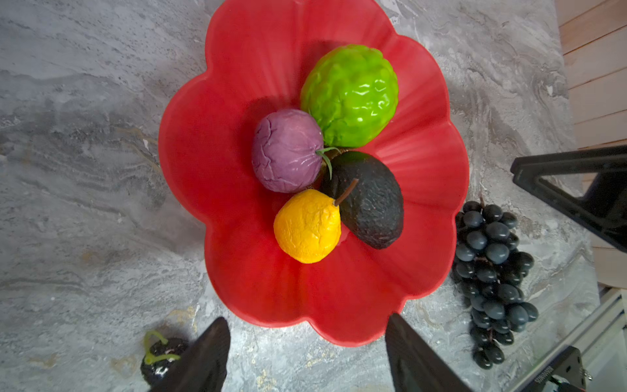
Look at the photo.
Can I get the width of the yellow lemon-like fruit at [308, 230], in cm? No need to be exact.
about 5 cm

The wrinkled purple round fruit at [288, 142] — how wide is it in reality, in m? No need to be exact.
about 0.05 m

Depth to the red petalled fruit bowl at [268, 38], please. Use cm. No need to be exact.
about 16 cm

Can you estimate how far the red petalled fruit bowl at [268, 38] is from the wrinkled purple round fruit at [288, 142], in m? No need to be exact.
about 0.08 m

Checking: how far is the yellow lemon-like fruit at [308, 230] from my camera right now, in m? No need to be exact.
about 0.15 m

